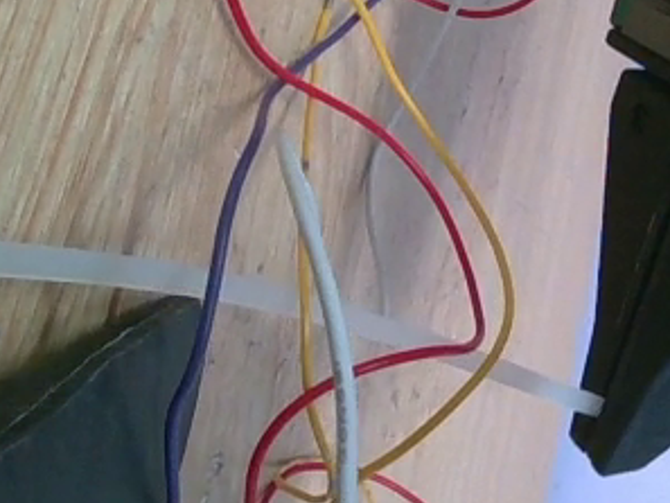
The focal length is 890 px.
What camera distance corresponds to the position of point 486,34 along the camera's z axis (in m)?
0.297

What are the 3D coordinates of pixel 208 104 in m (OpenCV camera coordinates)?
(-0.021, -0.025, 0.157)

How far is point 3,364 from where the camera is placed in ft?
0.416

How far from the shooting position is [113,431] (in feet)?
0.393

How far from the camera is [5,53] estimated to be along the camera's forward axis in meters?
0.115

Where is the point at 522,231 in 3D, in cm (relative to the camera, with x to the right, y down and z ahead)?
(8.6, -0.9, 40.2)

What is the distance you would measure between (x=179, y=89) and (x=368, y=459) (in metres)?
0.154

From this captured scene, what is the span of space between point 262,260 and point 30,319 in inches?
2.50

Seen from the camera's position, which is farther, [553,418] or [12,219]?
[553,418]

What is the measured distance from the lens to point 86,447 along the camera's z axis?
0.113m

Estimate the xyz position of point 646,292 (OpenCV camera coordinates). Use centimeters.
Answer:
(6.1, 0.8, 16.7)

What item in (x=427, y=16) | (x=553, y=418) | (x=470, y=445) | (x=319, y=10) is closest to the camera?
(x=319, y=10)

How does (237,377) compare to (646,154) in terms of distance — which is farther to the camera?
(237,377)

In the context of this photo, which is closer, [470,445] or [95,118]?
[95,118]

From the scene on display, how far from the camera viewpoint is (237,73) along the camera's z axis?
0.163m

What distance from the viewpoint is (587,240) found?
578 millimetres

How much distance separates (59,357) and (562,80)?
0.352 meters

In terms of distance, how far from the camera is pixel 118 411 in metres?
0.121

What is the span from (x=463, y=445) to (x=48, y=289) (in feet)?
0.903

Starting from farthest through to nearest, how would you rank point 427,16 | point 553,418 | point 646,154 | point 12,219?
point 553,418 > point 427,16 > point 646,154 > point 12,219

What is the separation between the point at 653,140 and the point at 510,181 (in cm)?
20.6

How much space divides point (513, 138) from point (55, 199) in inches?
10.16

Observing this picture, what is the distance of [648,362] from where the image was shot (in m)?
0.167
